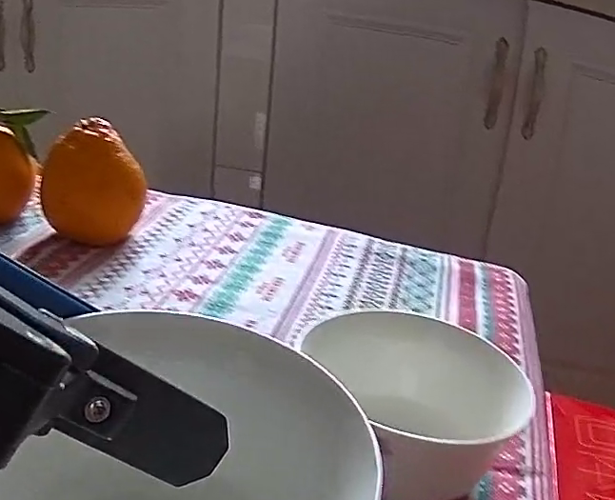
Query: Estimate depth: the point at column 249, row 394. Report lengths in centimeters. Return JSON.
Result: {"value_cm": 17.1}
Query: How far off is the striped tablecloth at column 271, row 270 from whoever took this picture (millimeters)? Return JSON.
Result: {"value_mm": 518}
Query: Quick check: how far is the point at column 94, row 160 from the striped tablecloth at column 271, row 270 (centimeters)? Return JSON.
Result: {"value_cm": 15.0}
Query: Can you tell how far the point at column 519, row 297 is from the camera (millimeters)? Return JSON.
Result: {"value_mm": 543}
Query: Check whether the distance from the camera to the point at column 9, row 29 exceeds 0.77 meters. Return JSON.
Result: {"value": true}
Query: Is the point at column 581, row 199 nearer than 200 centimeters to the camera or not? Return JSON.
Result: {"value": true}
